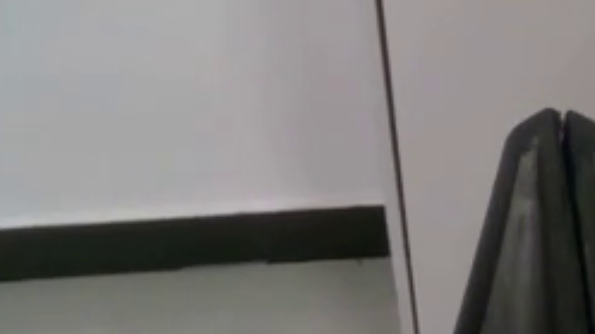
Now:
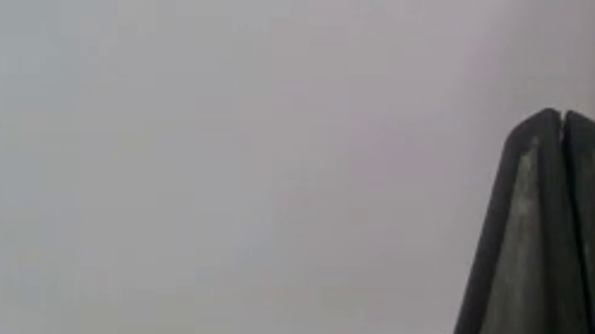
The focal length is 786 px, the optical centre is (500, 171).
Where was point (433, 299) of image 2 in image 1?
[213, 132]
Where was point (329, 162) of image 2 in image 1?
out of view
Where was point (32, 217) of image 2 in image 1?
out of view
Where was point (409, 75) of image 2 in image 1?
out of view
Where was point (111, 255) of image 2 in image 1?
out of view
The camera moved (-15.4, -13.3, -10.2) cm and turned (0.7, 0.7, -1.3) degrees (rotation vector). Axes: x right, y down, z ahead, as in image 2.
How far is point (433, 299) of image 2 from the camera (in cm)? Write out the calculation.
Same point in image 1: (213, 132)
Lens distortion: small
With the camera's turn undone = (213, 132) rotated by (-0.7, -0.7, 1.3) degrees = (203, 135)
Shift in x = 203 - 433 = -230 px
Pixels from centre = 203 - 500 = -297 px
Depth = (focal length · move right - pixels from centre · move ahead) / shift = (786 · (-15.4) - (-297) · (-10.2)) / (-230) = (-12104.4 - 3029.4) / (-230) = -15133.8 / (-230) = 65.8 cm
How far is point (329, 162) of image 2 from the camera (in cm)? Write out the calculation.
Same point in image 1: out of view, so can't triangulate
Depth ≈ 57.2 cm
